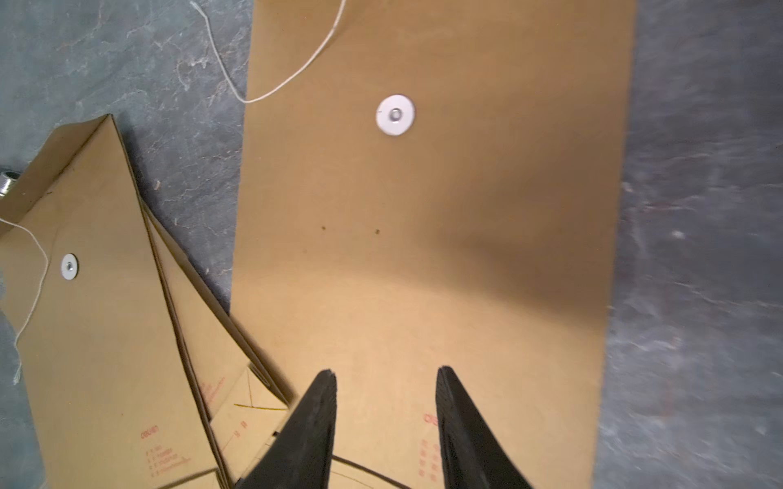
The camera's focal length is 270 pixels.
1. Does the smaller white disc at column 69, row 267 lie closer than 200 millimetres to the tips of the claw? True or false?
false
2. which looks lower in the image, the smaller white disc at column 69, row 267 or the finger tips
the finger tips
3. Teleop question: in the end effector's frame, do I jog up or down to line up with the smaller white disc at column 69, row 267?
down
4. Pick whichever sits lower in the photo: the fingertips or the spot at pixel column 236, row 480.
the spot at pixel column 236, row 480
